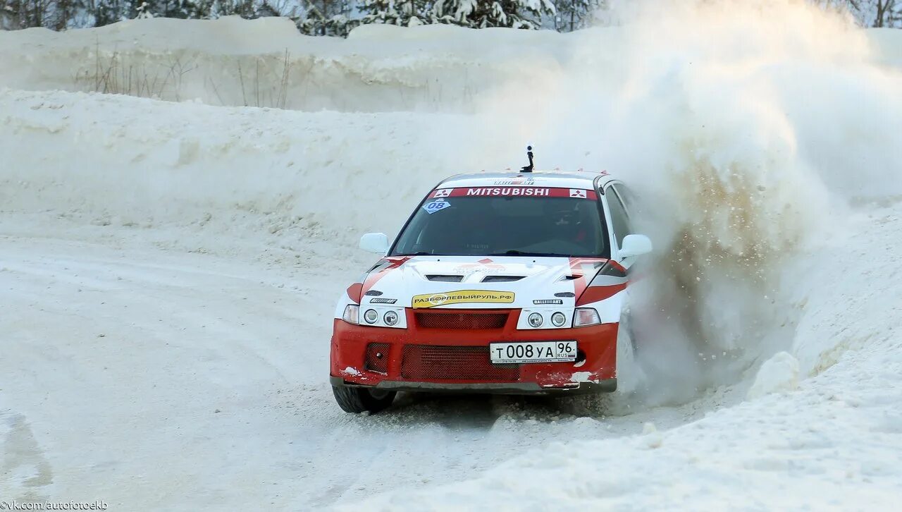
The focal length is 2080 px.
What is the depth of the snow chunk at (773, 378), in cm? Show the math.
Edges: (751, 386), (798, 386)
Actual span ~ 26.5 cm
Span in pixels = 798 - 751 = 47 px
Depth = focal length * actual span / span in pixels = 2080 * 26.5 / 47 = 1172.8 cm
